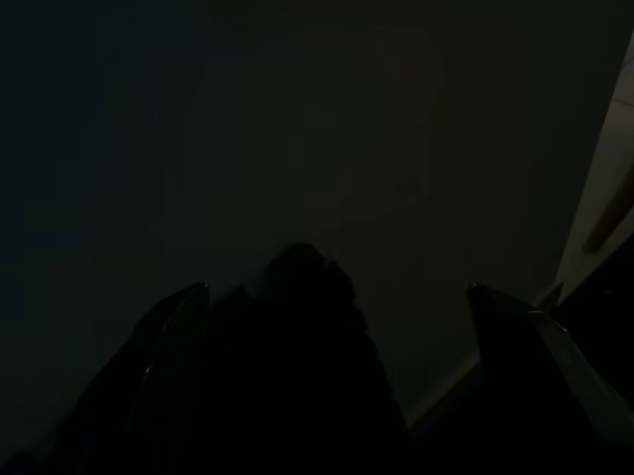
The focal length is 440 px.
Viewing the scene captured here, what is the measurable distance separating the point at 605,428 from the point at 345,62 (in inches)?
9.57

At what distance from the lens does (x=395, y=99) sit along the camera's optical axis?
0.31 metres

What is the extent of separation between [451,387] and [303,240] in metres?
0.56

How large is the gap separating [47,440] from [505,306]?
296 mm

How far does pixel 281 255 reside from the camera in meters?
0.31

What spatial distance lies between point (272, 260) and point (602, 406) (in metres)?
0.25

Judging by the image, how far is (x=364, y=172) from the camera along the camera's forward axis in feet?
1.07

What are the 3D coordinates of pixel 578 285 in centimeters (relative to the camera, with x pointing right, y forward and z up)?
(53.1, 89.8, -9.7)

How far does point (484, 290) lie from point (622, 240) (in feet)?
3.39

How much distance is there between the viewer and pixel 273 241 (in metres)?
0.30

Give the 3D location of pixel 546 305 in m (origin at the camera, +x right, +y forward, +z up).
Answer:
(0.434, 0.836, -0.128)

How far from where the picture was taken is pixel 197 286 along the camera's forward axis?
10.4 cm

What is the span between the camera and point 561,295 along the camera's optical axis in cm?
88.9

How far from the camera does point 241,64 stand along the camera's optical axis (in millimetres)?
225

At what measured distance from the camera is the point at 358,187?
0.33m

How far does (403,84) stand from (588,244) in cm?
78.6

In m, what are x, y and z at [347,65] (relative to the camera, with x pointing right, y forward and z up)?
(0.018, 0.268, 0.104)

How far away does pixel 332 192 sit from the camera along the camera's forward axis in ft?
1.03
